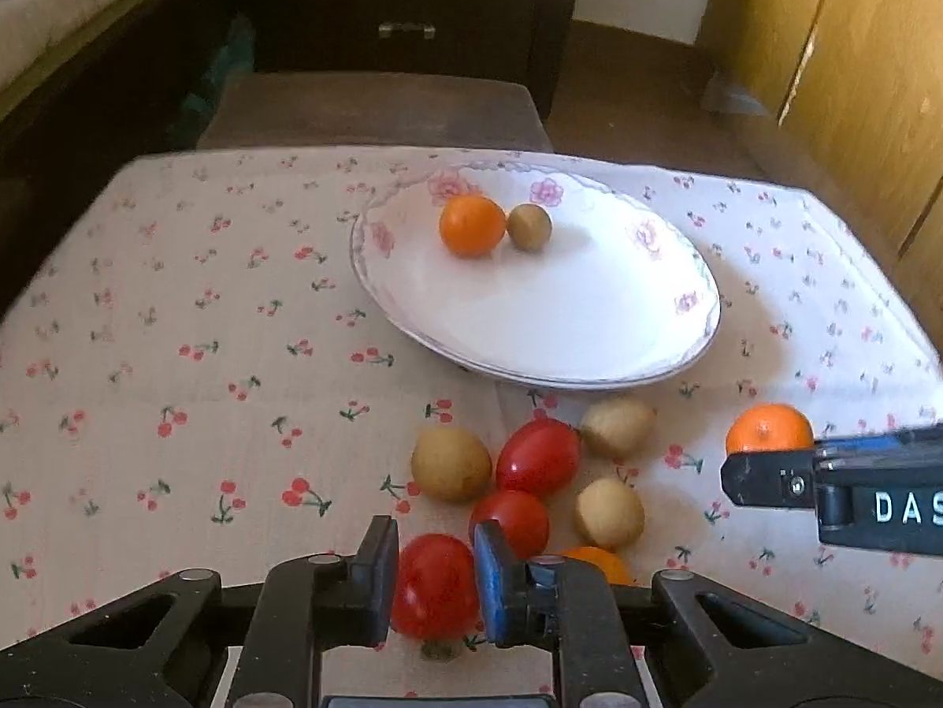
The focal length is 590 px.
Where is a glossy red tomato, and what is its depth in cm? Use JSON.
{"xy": [540, 456], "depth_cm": 21.5}
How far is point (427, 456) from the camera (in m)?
0.214
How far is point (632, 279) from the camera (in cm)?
31.8
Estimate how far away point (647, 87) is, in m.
1.230
